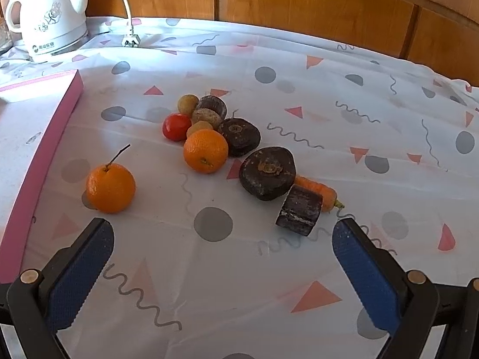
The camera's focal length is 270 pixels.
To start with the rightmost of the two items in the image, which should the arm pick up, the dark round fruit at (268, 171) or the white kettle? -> the dark round fruit
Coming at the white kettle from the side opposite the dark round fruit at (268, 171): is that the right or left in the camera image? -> left
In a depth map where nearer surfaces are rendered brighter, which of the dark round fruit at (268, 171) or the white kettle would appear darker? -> the white kettle
